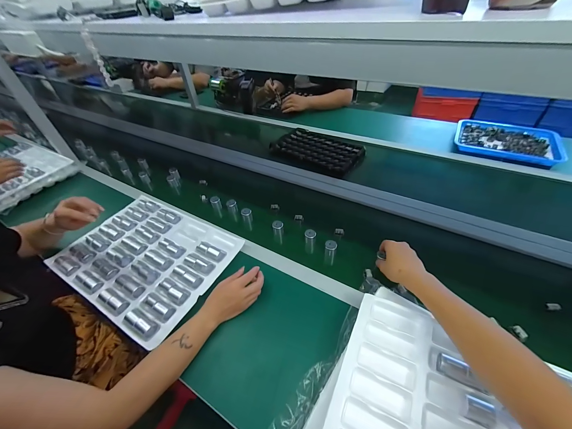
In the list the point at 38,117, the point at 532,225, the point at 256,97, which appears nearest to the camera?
the point at 38,117

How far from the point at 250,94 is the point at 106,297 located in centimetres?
107.5

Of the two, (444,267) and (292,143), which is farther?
(292,143)

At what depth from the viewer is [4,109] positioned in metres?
1.483

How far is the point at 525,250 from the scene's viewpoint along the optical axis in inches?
30.79

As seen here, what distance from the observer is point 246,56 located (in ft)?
4.626

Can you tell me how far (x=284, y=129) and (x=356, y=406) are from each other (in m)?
1.320

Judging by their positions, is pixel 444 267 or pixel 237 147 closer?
pixel 444 267

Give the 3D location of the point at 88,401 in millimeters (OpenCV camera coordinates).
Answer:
(-319, 302, 393)

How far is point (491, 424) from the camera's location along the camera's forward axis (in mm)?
349

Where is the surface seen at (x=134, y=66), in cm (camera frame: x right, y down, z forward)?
(-101.7, -99.1, 163.6)

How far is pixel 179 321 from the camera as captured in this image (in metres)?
0.532

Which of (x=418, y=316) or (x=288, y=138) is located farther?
(x=288, y=138)

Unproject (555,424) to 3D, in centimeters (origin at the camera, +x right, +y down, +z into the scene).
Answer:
(28.7, 22.4, 26.0)

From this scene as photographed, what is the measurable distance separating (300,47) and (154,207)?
1.288 metres

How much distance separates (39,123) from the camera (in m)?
0.852

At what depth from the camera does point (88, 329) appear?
641 mm

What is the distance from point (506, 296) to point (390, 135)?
3.173 feet

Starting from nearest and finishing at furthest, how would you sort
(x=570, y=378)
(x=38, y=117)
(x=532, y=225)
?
(x=570, y=378) → (x=38, y=117) → (x=532, y=225)

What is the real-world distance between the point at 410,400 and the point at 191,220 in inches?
26.40

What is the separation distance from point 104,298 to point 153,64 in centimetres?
173.8

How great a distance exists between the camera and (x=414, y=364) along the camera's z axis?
1.320ft

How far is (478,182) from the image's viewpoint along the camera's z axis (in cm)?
112.6
